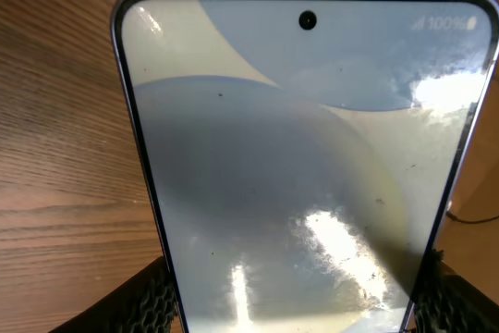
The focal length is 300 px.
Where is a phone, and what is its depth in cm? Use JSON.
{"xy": [305, 101], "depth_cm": 6.4}
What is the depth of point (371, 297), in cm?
8.9
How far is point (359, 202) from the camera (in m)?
0.074
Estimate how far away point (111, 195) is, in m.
0.229
